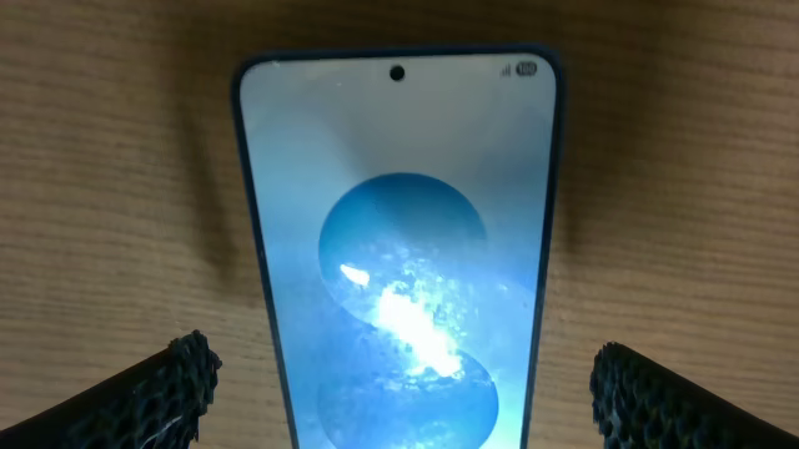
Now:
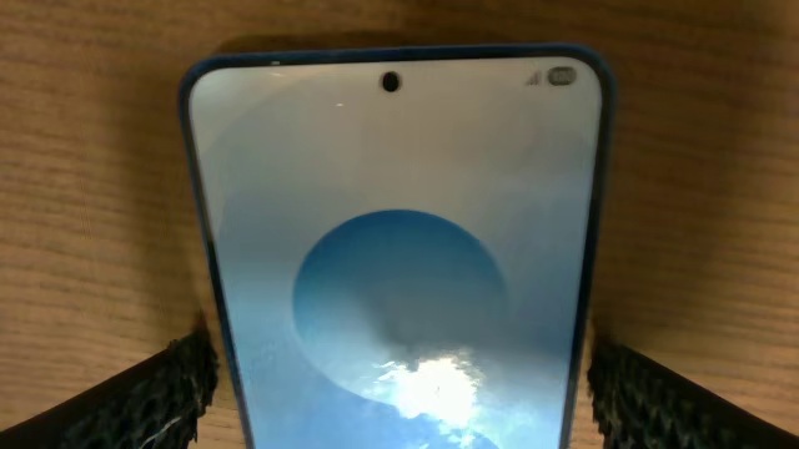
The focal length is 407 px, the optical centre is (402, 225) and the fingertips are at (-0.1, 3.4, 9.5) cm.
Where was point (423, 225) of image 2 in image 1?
[422, 184]
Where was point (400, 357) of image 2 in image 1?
[404, 291]
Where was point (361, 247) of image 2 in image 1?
[372, 202]
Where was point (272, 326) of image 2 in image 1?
[302, 268]
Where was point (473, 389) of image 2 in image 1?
[461, 316]
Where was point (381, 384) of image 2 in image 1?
[388, 312]
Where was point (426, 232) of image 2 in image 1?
[424, 190]
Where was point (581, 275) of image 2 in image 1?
[543, 225]
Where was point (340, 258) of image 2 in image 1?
[356, 212]
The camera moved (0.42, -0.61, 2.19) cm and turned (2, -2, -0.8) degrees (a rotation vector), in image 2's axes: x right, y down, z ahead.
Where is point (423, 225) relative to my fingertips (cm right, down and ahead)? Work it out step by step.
Match in image 1: (422, 184)
Lens distortion: small
Without the rotation = (422, 184) rotated by (-2, 2, 0.8) degrees = (437, 199)
Shift in y = 199 − 225 = -26 px
Pixels from centre = 199 − 225 = -26 px
Depth = (focal length × move down − pixels from centre × move ahead) ÷ shift = (407 × (-0.61) − (-26) × 2.19) ÷ (-26) = (-248.27 − (-56.94)) ÷ (-26) = -191.33 ÷ (-26) = 7.4 cm
Right of the camera = (x − centre x) × depth ÷ focal length = (423 − 402) × 7.4 ÷ 407 = 0.4 cm
Down from the camera = (y − centre y) × depth ÷ focal length = (225 − 225) × 7.4 ÷ 407 = 0.0 cm
Offset = (right, down, depth) − fingertips = (0.4, 0.0, 7.4) − (-0.1, 3.4, 9.5) = (0.5, -3.4, -2.1) cm
Would the fingertips close on that exact spot? no
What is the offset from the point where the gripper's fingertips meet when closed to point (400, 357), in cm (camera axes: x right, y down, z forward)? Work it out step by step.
Match in image 1: (404, 291)
Lens distortion: small
Without the rotation = (404, 291) rotated by (-2, 2, 0.8) degrees = (417, 306)
Shift in y = 306 − 357 = -51 px
Pixels from centre = 306 − 225 = 81 px
Depth = (focal length × move down − pixels from centre × move ahead) ÷ shift = (407 × (-0.61) − 81 × 2.19) ÷ (-51) = (-248.27 − 177.39) ÷ (-51) = -425.66 ÷ (-51) = 8.3 cm
Right of the camera = (x − centre x) × depth ÷ focal length = (400 − 402) × 8.3 ÷ 407 = 0.0 cm
Down from the camera = (y − centre y) × depth ÷ focal length = (357 − 225) × 8.3 ÷ 407 = 2.7 cm
Offset = (right, down, depth) − fingertips = (0.0, 2.7, 8.3) − (-0.1, 3.4, 9.5) = (0.1, -0.7, -1.2) cm
Would the fingertips close on that exact spot? maybe
